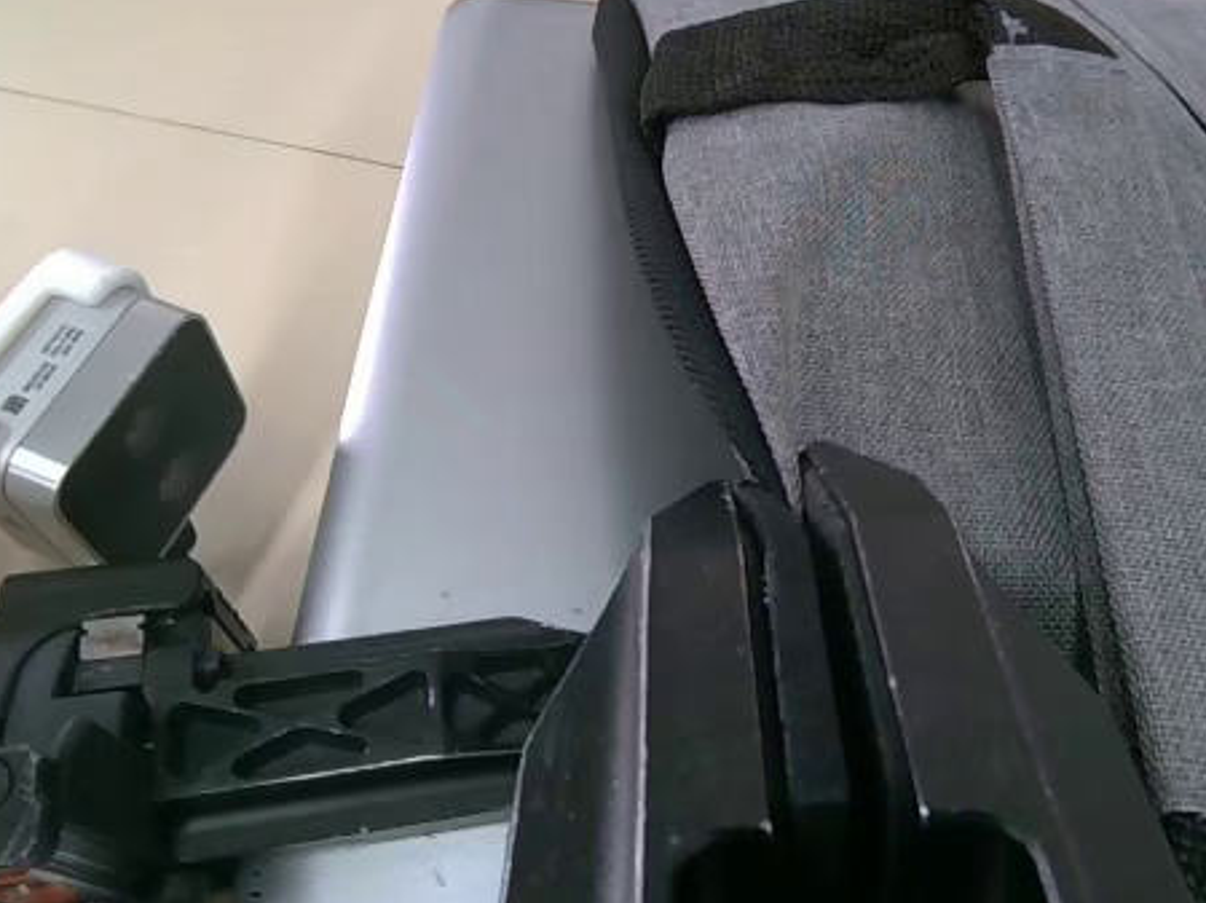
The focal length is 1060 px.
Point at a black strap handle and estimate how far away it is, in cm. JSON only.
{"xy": [821, 41], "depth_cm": 15.1}
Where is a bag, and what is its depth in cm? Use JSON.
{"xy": [1159, 387], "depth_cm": 10.0}
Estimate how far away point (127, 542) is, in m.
0.153
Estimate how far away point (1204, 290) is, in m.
0.113
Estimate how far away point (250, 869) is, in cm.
12.5
